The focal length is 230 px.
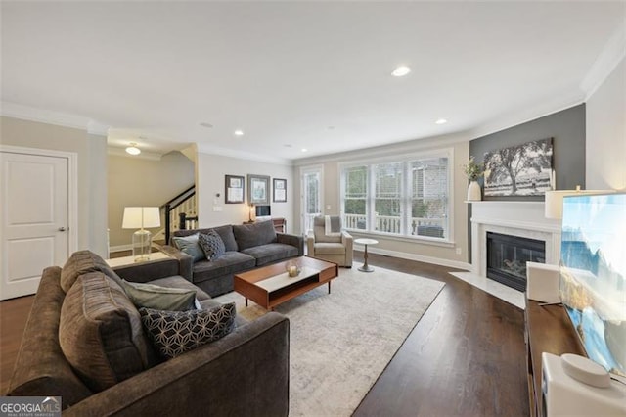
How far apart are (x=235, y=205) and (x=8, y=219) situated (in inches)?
129

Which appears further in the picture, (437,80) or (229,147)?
(229,147)

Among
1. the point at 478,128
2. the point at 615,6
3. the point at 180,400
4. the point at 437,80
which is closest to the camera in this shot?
the point at 180,400

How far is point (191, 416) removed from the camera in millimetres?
882

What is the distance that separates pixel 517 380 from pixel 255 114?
147 inches

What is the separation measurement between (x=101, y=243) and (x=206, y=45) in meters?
3.76

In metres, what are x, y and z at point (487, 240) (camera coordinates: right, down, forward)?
(2.82, 0.51, 3.73)

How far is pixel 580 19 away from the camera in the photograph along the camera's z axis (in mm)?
1525

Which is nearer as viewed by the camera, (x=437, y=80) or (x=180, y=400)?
(x=180, y=400)

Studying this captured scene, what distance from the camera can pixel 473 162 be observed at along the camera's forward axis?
395cm

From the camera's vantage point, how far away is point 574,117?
105 inches

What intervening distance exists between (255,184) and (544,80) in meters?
5.30

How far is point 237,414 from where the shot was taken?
3.39 ft

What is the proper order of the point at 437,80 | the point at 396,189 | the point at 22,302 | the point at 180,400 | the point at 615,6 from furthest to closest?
the point at 396,189
the point at 22,302
the point at 437,80
the point at 615,6
the point at 180,400

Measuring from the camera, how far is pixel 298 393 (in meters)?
1.57

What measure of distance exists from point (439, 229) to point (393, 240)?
0.95 metres

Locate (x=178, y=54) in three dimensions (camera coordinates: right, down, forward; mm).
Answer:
(-1087, -1245, 1863)

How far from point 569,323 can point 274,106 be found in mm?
3298

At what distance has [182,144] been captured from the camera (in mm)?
4871

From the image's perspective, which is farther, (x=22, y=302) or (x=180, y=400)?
(x=22, y=302)

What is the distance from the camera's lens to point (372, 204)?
552cm

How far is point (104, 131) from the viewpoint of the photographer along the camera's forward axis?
3670mm

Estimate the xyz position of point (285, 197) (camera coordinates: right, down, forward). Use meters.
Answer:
(-0.82, -0.33, 6.79)
